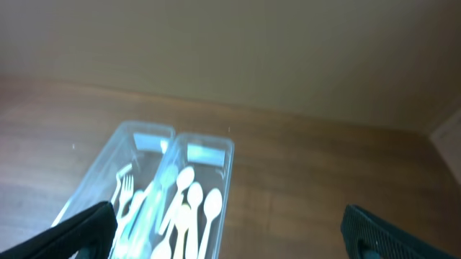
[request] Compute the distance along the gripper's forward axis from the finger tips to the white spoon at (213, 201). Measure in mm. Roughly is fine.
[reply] 321 mm
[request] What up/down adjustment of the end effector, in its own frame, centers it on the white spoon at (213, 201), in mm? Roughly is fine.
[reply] 280 mm down
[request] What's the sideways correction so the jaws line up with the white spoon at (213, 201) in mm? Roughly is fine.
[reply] 34 mm left
